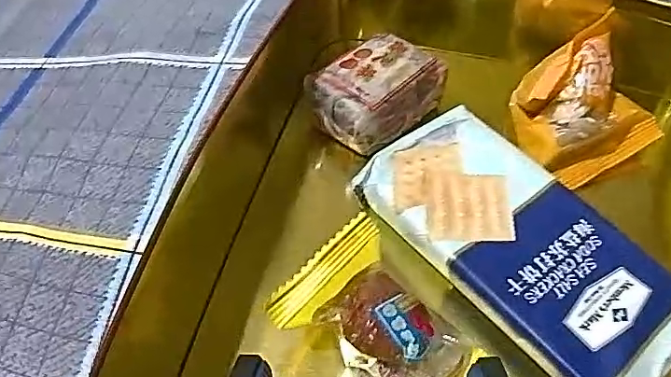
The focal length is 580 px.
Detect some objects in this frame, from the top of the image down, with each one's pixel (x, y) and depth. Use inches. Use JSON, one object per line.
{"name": "red white wrapped snack", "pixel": [374, 93], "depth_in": 7.9}
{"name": "orange snack package", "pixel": [567, 116], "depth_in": 7.8}

